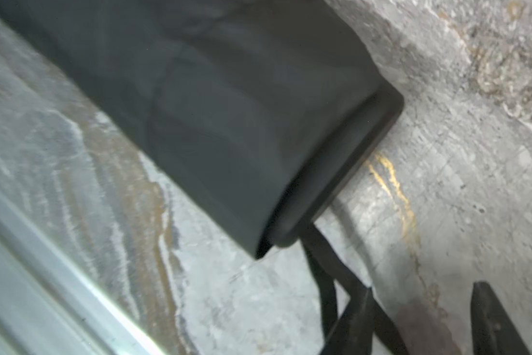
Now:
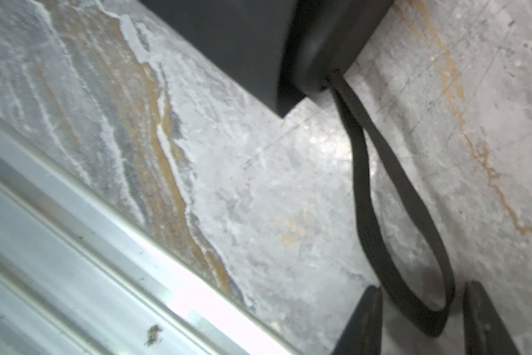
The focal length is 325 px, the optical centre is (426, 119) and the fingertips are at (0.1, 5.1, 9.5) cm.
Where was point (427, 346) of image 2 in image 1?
out of view
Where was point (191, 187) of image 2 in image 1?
[182, 292]
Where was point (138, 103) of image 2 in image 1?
[146, 215]
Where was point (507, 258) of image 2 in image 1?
out of view
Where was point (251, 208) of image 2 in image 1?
[232, 318]
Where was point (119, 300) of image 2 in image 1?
out of view
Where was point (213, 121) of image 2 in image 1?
[207, 238]
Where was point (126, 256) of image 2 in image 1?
[121, 346]
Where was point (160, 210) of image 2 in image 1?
[153, 309]
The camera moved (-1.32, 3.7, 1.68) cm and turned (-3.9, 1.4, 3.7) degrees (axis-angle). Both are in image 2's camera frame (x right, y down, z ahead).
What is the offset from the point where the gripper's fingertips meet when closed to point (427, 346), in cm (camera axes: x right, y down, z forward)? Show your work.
Same point in image 1: out of view, so can't triangulate
Depth by eye ≈ 10.1 cm
Right of the camera ≈ 0.0 cm
Down from the camera ≈ 6.6 cm
Offset = (right, down, depth) - fingertips = (0.0, 6.6, 10.1) - (0.1, 5.1, 9.5) = (-0.1, 1.5, 0.6) cm
If I closed now, would that point be between the fingertips? maybe
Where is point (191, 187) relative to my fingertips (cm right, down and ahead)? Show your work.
Same point in image 1: (182, 292)
Lens distortion: small
Without the rotation = (182, 292) rotated by (3.9, -1.4, -3.7) degrees = (189, 283)
Shift in y = 283 - 187 = 96 px
Pixels from centre = 283 - 119 = 164 px
Depth = (focal length · move down - pixels from centre · move ahead) / shift = (325 · 3.7 - 164 · 1.68) / 96 = (1202.5 - 275.52) / 96 = 926.98 / 96 = 9.7 cm
Right of the camera = (x - centre x) · depth / focal length = (191 - 426) · 9.7 / 325 = -7.0 cm
Down from the camera = (y - centre y) · depth / focal length = (187 - 119) · 9.7 / 325 = 2.0 cm
Offset = (right, down, depth) - fingertips = (-7.0, 2.0, 9.7) - (0.1, 5.1, 9.5) = (-7.1, -3.1, 0.2) cm
If I closed now, would that point be between the fingertips? no
